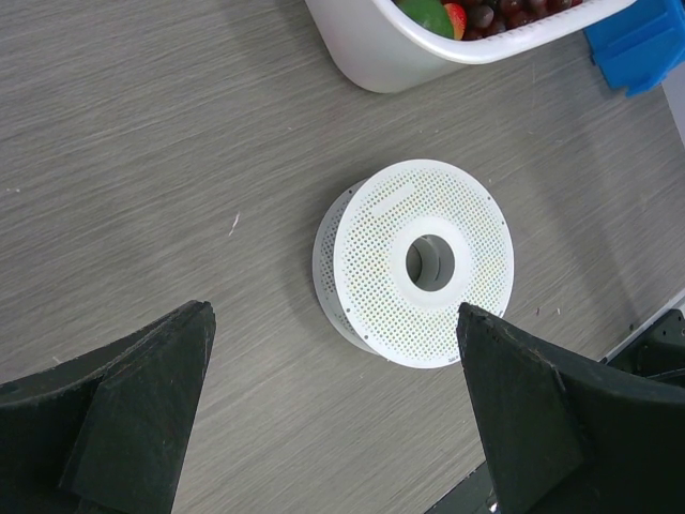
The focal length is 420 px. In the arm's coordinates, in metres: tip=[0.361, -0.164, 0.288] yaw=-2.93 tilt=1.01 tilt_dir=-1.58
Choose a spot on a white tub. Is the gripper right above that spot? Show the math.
White tub: at (383, 53)
Going straight down, the gripper lands at: (241, 302)
Error right in the picture: about 0.102 m
Error up in the picture: about 0.212 m
Picture right, in the arm's axes = (cos(yaw), sin(yaw)) = (cos(-2.93), sin(-2.93)) = (-0.978, -0.210)
Picture up, in the arm's axes = (-sin(yaw), cos(yaw)) = (0.210, -0.978)
Move = error right * picture right + error up * picture up = 0.102 * (-0.978, -0.210) + 0.212 * (0.210, -0.978) = (-0.055, -0.229) m
Goal = tip + move = (0.361, -0.164) + (-0.055, -0.229) = (0.306, -0.393) m
Distance to move = sqrt((-0.055)^2 + (-0.229)^2) = 0.236 m
Lined up (within 0.02 m)? 0.236 >= 0.02, so no
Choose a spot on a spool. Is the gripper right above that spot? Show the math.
Spool: at (417, 216)
Going straight down, the gripper lands at: (241, 302)
Error right in the picture: about 0.153 m
Error up in the picture: about 0.081 m
Picture right, in the arm's axes = (cos(yaw), sin(yaw)) = (cos(-2.93), sin(-2.93)) = (-0.978, -0.210)
Picture up, in the arm's axes = (-sin(yaw), cos(yaw)) = (0.210, -0.978)
Move = error right * picture right + error up * picture up = 0.153 * (-0.978, -0.210) + 0.081 * (0.210, -0.978) = (-0.133, -0.111) m
Goal = tip + move = (0.361, -0.164) + (-0.133, -0.111) = (0.228, -0.275) m
Distance to move = sqrt((-0.133)^2 + (-0.111)^2) = 0.173 m
Lined up (within 0.02 m)? 0.173 >= 0.02, so no
